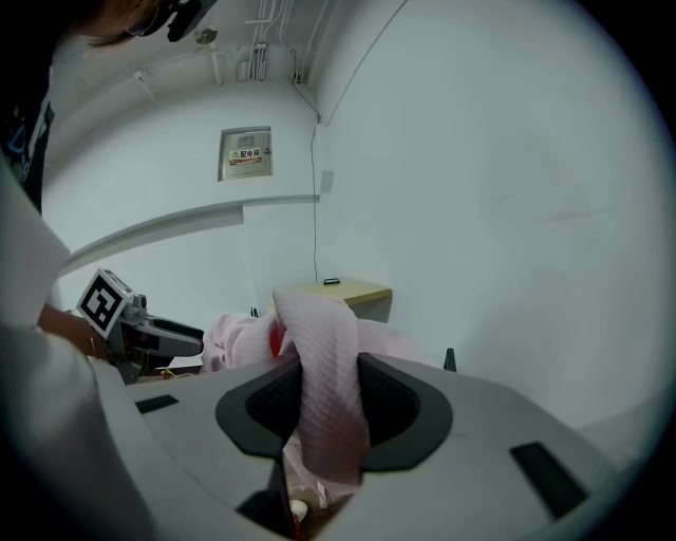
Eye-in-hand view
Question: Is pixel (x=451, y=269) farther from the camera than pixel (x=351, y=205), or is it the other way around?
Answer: pixel (x=351, y=205)

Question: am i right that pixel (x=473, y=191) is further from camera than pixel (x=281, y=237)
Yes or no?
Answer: no

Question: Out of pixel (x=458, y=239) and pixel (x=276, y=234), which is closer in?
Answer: pixel (x=458, y=239)

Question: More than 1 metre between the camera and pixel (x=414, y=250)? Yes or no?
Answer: no

